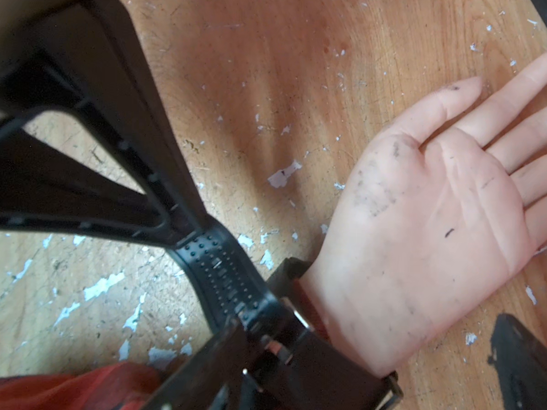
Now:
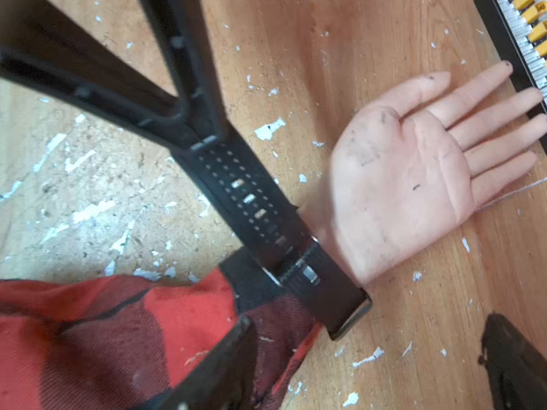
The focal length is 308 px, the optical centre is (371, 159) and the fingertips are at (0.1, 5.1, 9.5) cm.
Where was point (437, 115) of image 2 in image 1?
[469, 132]
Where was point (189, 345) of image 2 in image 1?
out of view
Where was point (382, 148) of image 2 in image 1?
[397, 189]
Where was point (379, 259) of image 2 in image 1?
[406, 338]
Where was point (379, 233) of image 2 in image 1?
[403, 303]
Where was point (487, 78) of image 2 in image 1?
[531, 74]
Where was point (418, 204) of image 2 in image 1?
[454, 255]
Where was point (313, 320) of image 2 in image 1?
out of view
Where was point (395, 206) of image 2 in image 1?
[422, 263]
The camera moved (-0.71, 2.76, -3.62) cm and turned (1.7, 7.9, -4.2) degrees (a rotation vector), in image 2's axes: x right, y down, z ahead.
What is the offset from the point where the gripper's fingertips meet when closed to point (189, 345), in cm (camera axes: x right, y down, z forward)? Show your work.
Match in image 1: out of view, so can't triangulate
Estimated depth ≈ 11.9 cm
Right of the camera ≈ -7.0 cm
Down from the camera ≈ 6.7 cm
From the fingertips = (right, down, depth) - fingertips = (-7.0, 6.7, 11.9) - (0.1, 5.1, 9.5) = (-7.1, 1.6, 2.4) cm
Between the fingers? no
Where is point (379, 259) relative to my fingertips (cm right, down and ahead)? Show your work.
Match in image 1: (406, 338)
Lens distortion: small
Without the rotation = (406, 338) rotated by (-1.7, -7.9, 4.2) degrees = (350, 350)
Parallax in y = 350 - 259 = 91 px
Pixels from centre = 350 - 159 = 191 px
Depth = (focal length · move down - pixels from centre · move ahead) / parallax = (308 · 2.76 - 191 · (-3.62)) / 91 = (850.08 - (-691.42)) / 91 = 1541.5 / 91 = 16.9 cm
Right of the camera ≈ 0.5 cm
Down from the camera ≈ 5.1 cm
From the fingertips = (right, down, depth) - fingertips = (0.5, 5.1, 16.9) - (0.1, 5.1, 9.5) = (0.4, 0.0, 7.4) cm
Between the fingers? no
